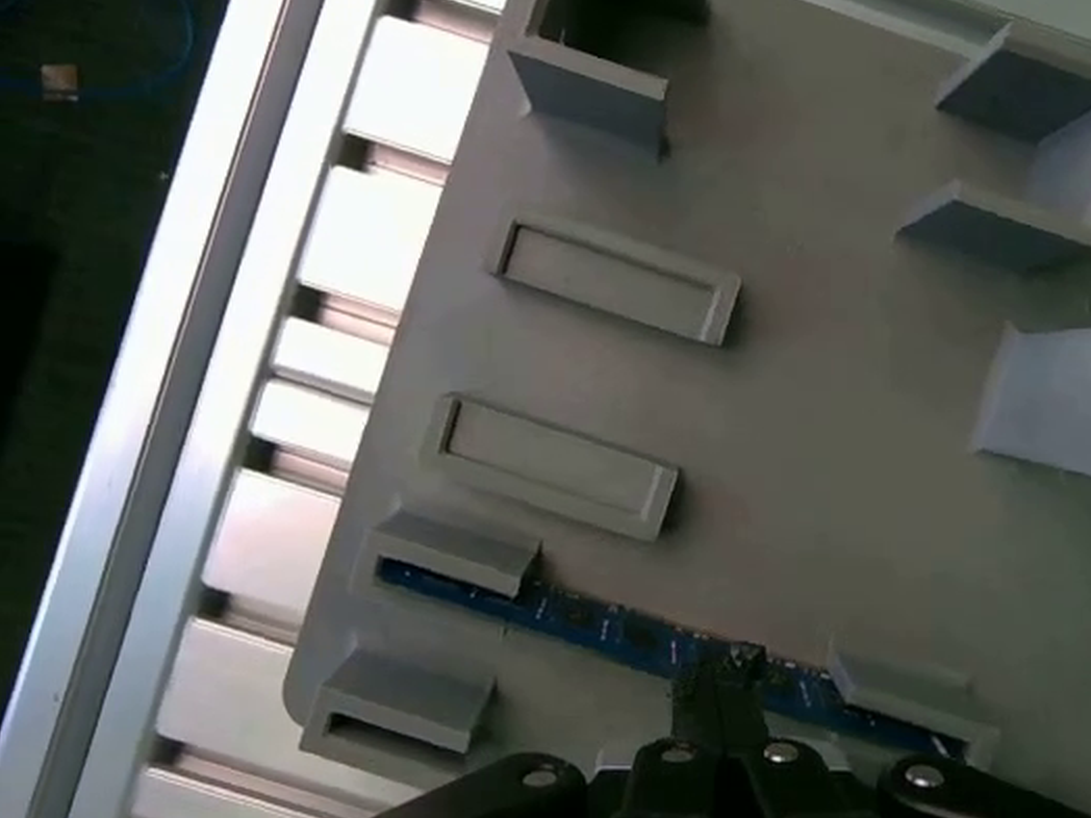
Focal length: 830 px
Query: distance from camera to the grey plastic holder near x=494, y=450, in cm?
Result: Close to 19.0cm.
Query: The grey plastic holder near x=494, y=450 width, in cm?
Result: Roughly 1.9cm.
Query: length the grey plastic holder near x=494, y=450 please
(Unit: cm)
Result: I make the grey plastic holder near x=494, y=450 about 5.6cm.
